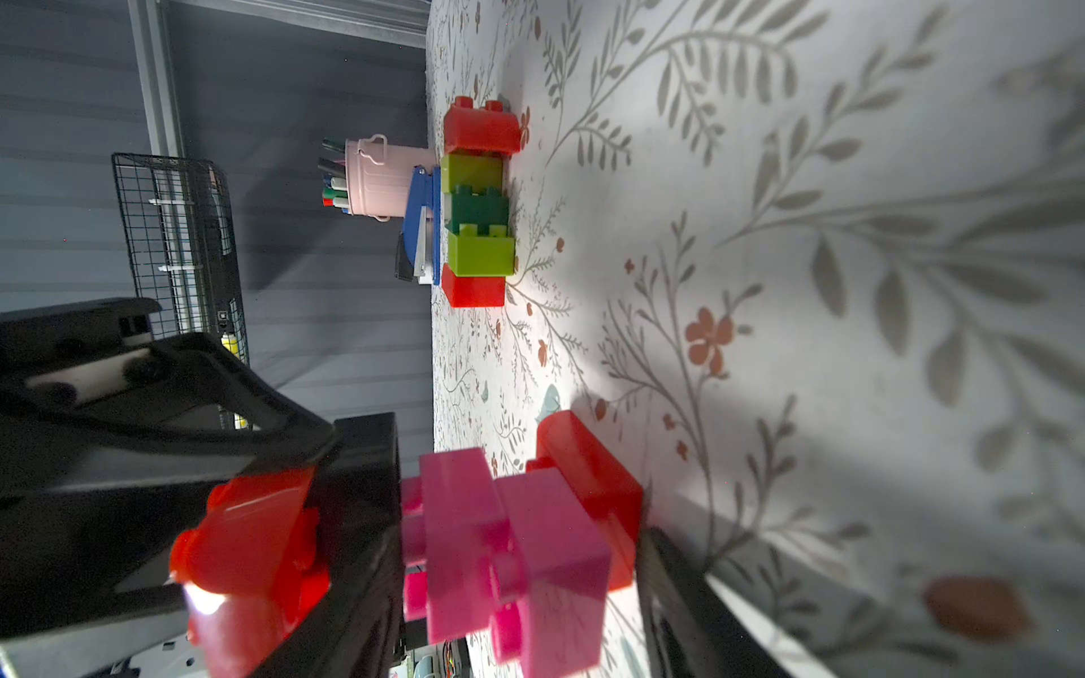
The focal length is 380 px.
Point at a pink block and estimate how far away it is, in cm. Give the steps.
Location: (548, 580)
Edges: (491, 573), (608, 573)
Span in pixels = 608 - 491 = 117 px
True span ≈ 2.6 cm
Distance = focal length · true span / span in pixels = 380 · 2.6 / 117 = 8.4 cm
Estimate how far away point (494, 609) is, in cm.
9.0
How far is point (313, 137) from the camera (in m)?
0.61
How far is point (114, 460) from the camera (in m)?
0.09
